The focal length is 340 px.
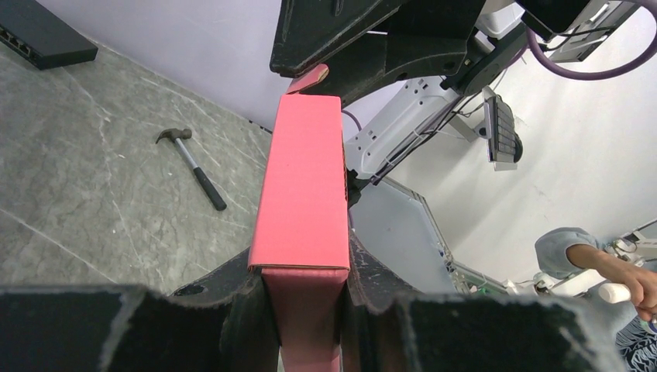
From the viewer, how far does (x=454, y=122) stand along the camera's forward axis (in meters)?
0.93

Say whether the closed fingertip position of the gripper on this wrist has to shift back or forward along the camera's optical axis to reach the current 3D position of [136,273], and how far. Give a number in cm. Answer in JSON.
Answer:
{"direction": "forward", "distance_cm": 22.6}

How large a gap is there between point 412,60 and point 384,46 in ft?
0.06

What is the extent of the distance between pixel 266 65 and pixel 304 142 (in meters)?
0.68

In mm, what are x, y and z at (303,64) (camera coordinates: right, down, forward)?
(-10, -52, 141)

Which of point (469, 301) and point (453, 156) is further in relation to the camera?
point (453, 156)

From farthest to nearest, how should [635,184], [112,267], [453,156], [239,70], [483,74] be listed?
1. [635,184]
2. [453,156]
3. [239,70]
4. [483,74]
5. [112,267]

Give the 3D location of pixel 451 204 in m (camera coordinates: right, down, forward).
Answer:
(0.551, 0.075, 1.488)

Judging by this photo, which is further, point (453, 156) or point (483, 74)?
point (453, 156)

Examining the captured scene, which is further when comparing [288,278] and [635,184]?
[635,184]

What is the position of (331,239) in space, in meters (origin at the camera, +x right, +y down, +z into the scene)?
(0.001, 0.013, 0.086)

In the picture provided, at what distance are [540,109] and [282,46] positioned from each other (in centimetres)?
134.1

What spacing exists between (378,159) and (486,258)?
1658mm

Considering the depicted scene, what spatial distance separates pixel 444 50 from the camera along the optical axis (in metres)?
0.20

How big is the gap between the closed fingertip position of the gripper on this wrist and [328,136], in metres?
0.05

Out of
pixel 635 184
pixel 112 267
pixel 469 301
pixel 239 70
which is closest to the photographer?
pixel 469 301

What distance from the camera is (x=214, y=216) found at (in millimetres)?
504

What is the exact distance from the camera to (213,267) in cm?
44.4

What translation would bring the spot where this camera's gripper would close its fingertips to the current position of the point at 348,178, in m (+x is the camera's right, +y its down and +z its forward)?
(0.040, -0.033, 0.401)

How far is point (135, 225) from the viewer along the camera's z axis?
1.348 feet

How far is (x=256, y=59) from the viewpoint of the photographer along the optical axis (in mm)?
719

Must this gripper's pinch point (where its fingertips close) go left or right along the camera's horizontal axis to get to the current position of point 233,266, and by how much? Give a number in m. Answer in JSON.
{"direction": "left", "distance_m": 0.020}

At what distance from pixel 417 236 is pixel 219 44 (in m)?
0.68

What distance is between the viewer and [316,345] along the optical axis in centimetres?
10.5

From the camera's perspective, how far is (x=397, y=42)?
201 mm

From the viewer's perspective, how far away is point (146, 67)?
25.49 inches

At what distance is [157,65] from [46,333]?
791mm
